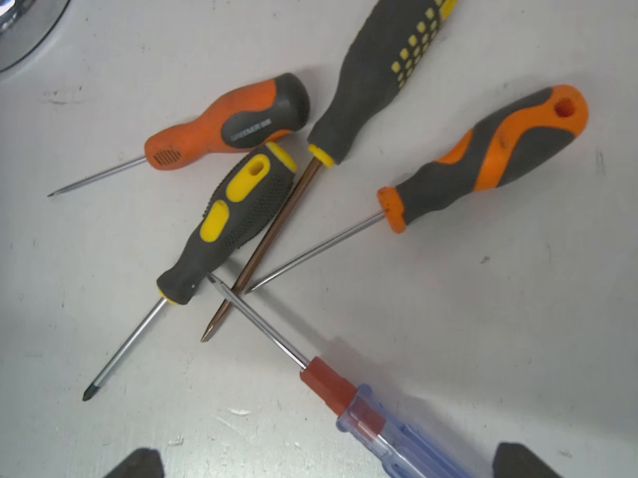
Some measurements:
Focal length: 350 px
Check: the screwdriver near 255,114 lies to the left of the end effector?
Yes.

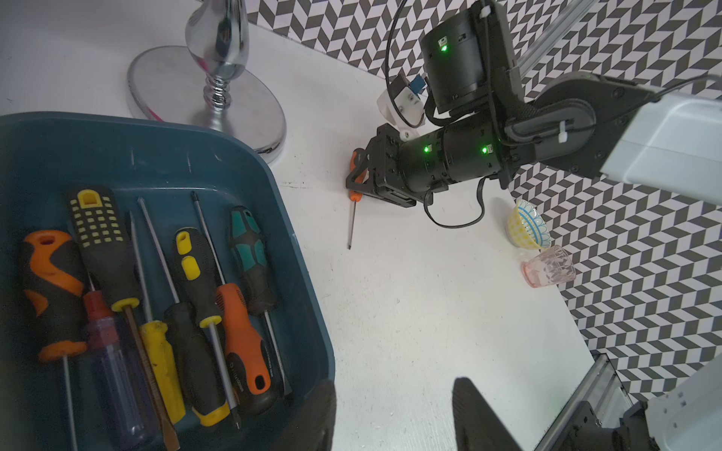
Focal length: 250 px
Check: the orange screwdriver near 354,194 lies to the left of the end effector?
Yes.

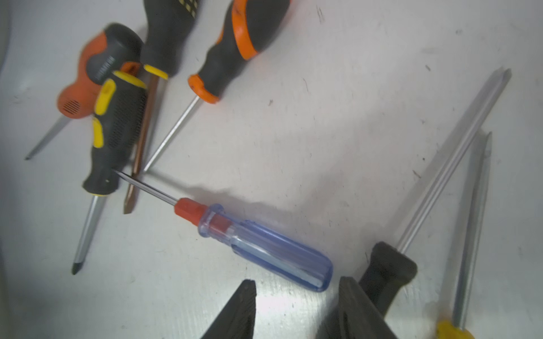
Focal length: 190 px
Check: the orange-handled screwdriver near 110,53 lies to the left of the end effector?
Yes.

